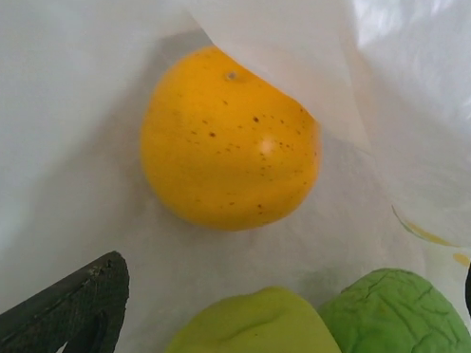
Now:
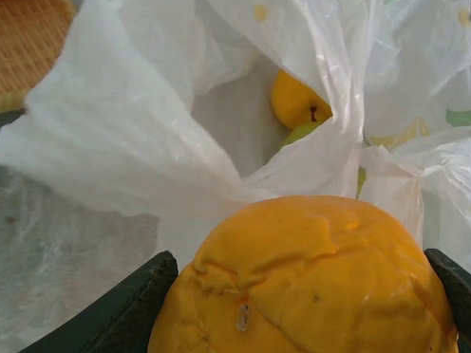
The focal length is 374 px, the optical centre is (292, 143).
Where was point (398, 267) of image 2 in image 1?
moved
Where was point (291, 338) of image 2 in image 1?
moved
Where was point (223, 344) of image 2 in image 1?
moved
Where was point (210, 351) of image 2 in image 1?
moved
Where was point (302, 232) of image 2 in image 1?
moved
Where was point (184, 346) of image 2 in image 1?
moved
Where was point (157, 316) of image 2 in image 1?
on the gripper
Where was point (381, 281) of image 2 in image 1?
moved
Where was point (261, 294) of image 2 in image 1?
moved
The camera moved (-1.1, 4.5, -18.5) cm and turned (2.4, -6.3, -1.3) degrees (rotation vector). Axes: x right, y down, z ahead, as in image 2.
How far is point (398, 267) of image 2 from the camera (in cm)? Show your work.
In image 1: it moved, so can't triangulate
Depth by eye ≈ 7.2 cm
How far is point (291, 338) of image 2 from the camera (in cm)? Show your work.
In image 1: it moved, so can't triangulate
Depth by eye ≈ 6.3 cm
